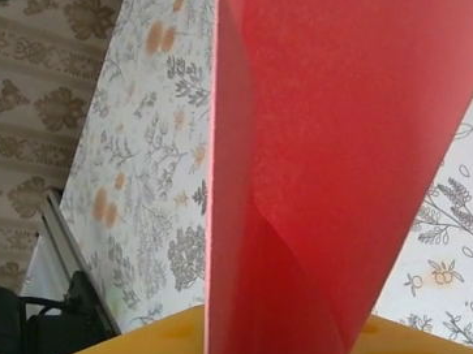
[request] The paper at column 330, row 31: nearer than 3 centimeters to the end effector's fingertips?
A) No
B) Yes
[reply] A)
